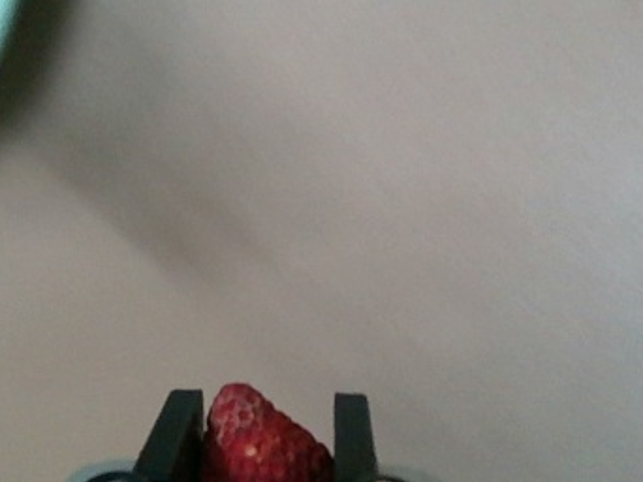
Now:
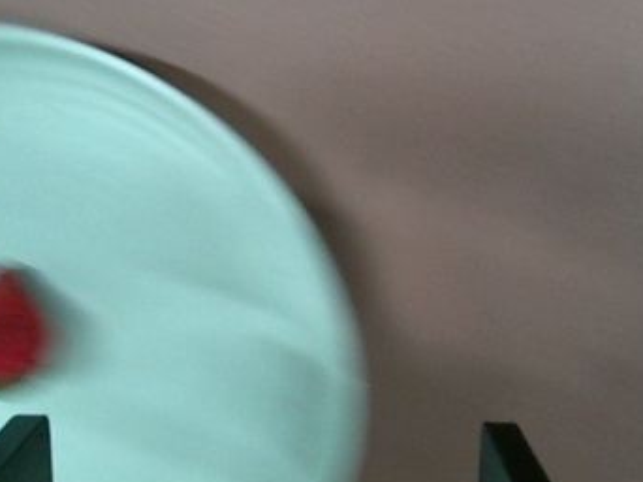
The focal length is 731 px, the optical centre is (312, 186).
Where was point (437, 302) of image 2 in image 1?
[137, 4]
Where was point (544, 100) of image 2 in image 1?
out of view
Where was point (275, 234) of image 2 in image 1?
out of view
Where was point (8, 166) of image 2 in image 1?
out of view
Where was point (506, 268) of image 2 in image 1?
out of view
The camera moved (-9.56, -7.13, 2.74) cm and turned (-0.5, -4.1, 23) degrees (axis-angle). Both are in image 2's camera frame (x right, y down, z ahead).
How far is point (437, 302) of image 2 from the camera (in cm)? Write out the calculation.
In image 1: (137, 4)
Lens distortion: small
Corrected for the turn = (137, 4) rotated by (0.5, 4.1, -23) degrees = (133, 72)
Shift in x = 133 - 437 = -304 px
Pixels from centre = 133 - 312 = -179 px
Depth = (focal length · move right - pixels from centre · move ahead) / shift = (731 · (-9.56) - (-179) · 2.74) / (-304) = (-6988.36 - (-490.46)) / (-304) = -6497.9 / (-304) = 21.4 cm
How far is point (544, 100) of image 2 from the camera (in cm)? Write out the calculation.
In image 1: out of view, so can't triangulate
Depth ≈ 19.6 cm
